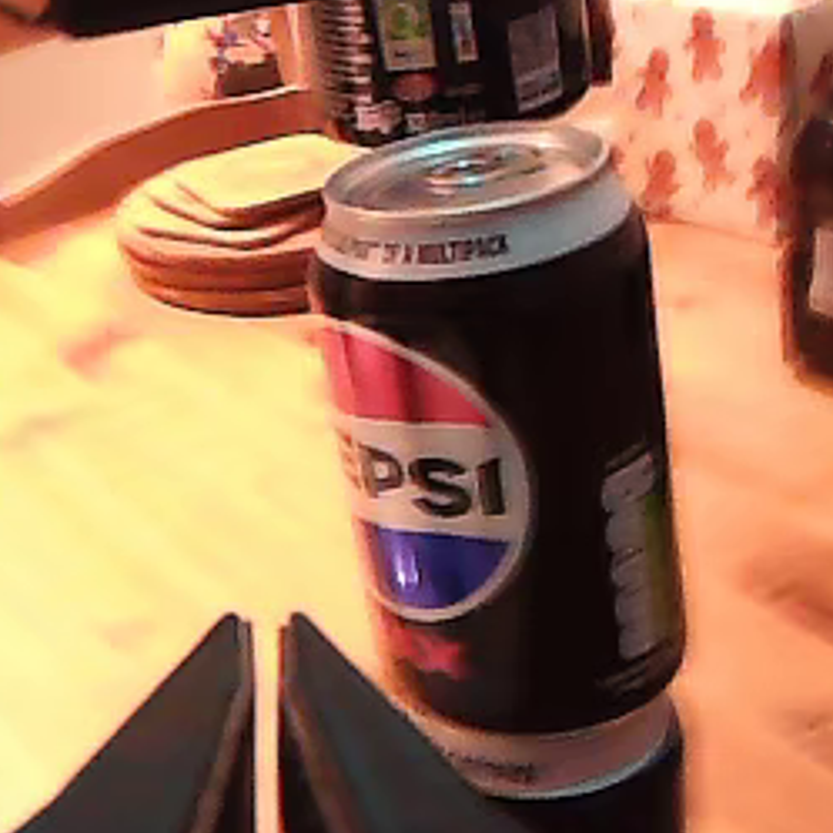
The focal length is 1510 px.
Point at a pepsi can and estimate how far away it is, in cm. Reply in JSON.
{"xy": [480, 269], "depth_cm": 26.1}
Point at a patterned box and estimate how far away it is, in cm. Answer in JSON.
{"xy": [710, 81], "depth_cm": 78.1}
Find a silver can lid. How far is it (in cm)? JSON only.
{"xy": [459, 202], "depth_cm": 26.6}
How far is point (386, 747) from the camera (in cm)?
10.4
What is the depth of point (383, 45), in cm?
33.8
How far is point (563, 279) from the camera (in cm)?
26.3
